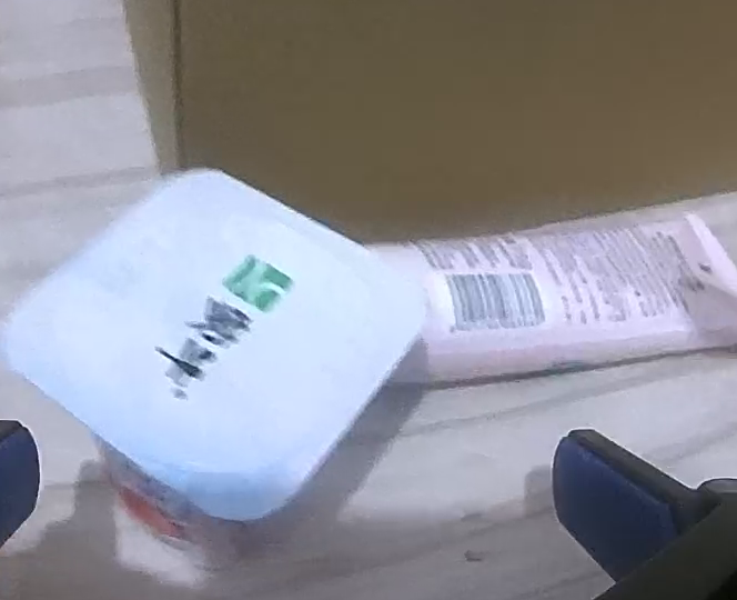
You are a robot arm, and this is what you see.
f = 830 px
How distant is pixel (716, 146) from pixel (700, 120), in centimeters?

1.8 cm

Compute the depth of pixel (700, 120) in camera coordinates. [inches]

9.4 in

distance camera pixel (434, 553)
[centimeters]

18.9 cm

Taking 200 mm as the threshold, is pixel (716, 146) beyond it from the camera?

Yes

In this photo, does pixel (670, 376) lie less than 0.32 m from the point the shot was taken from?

Yes

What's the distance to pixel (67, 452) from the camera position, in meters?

0.191 m

